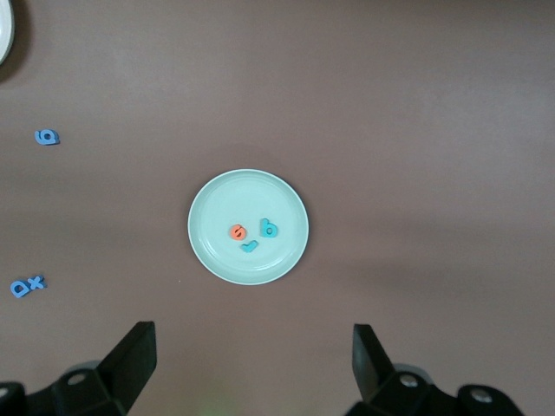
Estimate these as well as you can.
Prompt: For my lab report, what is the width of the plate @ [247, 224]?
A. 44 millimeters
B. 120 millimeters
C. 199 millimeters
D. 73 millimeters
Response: C

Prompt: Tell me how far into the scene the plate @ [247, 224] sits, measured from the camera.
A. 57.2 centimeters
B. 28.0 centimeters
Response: A

